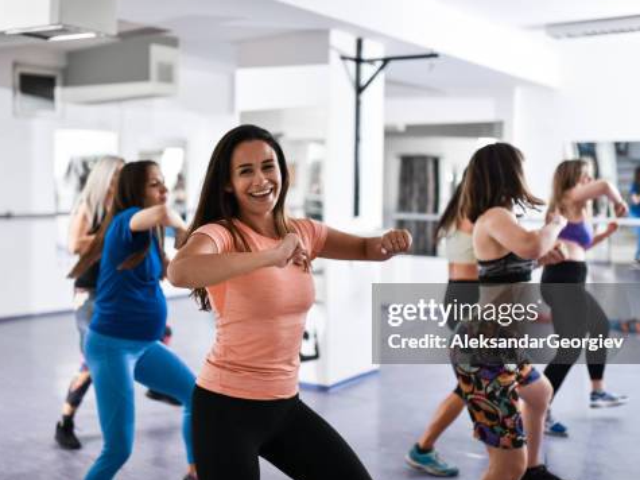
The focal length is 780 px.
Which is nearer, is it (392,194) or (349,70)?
(349,70)

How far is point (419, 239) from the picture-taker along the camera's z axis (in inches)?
359

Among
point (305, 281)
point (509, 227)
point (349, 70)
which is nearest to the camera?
point (305, 281)

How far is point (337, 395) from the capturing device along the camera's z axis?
5153mm

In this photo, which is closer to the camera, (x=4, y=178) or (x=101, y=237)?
(x=101, y=237)

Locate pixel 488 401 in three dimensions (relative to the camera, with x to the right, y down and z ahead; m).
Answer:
(0.56, 0.53, 2.61)

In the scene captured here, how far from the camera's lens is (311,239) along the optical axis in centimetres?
228

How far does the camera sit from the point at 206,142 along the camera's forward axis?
9632 mm

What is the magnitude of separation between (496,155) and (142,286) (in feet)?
4.62

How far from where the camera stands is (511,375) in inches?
104

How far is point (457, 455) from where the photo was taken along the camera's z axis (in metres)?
4.03

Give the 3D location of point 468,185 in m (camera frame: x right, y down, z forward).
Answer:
(0.56, -0.20, 2.95)

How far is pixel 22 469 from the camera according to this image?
367 cm

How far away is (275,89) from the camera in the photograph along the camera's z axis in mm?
5448

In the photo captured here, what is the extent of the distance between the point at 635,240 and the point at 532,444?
4841mm

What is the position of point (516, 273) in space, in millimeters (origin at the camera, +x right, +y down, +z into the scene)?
(718, 120, 2880)

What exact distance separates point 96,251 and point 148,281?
435 millimetres

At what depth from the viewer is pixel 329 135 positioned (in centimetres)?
523

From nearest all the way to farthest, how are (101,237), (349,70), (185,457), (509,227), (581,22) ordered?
(509,227) < (101,237) < (185,457) < (349,70) < (581,22)

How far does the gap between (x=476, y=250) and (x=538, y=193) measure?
5.67 meters

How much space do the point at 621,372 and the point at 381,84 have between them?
2.87m

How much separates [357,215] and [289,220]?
10.9ft

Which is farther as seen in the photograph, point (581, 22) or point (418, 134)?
point (418, 134)
